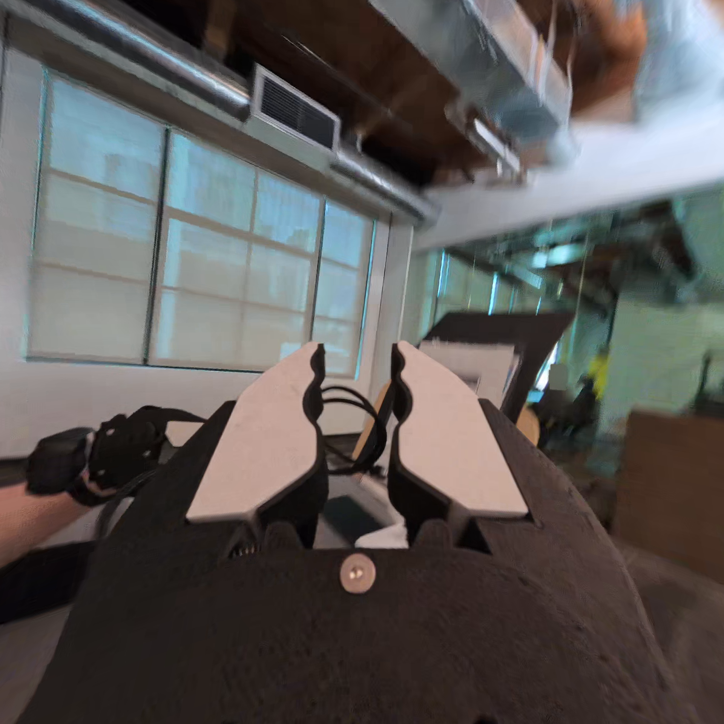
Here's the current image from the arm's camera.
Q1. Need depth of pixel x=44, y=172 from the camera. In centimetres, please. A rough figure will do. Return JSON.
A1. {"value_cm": 216}

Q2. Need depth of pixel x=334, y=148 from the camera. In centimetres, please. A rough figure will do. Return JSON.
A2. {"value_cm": 246}

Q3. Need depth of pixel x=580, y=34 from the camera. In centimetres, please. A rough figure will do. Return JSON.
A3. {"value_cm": 209}

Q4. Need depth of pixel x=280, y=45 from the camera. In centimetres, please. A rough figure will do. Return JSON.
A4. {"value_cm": 243}

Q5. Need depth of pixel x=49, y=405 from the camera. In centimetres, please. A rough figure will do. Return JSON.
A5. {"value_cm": 222}

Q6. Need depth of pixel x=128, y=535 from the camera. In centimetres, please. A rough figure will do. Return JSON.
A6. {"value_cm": 6}

